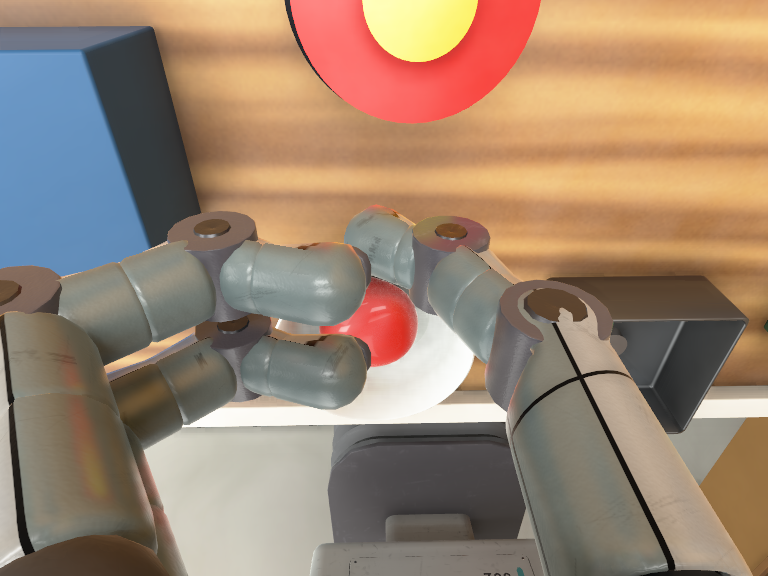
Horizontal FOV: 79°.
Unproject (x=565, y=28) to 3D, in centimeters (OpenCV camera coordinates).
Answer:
(10.4, -14.9, 26.7)

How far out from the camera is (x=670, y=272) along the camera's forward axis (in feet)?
1.209

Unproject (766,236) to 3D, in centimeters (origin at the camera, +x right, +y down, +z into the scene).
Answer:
(28.8, -3.9, 35.1)

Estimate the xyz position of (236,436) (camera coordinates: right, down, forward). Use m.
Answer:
(-0.580, 0.584, 1.833)

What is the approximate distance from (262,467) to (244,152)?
1642 mm

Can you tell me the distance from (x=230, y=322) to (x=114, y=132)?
0.173m

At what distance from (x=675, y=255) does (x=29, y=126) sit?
1.369ft

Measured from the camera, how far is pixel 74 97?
209 mm

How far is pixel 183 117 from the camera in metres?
0.292

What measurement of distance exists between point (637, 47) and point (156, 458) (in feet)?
6.409

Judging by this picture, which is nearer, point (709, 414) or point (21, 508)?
point (21, 508)

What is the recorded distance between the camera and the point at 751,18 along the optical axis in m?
0.266

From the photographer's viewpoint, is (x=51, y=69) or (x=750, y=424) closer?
(x=51, y=69)

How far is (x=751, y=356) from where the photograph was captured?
42.5cm

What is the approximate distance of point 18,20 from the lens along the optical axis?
260mm

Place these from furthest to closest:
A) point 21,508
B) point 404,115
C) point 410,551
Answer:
point 410,551 > point 404,115 > point 21,508

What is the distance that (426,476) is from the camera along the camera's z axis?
707mm

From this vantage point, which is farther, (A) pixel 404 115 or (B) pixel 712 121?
(B) pixel 712 121

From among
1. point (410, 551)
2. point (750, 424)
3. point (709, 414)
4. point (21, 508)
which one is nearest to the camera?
point (21, 508)

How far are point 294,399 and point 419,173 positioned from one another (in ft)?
0.805

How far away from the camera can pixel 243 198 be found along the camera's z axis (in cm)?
32.5

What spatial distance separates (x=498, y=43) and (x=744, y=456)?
1.439 meters

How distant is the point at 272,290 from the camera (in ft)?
0.267
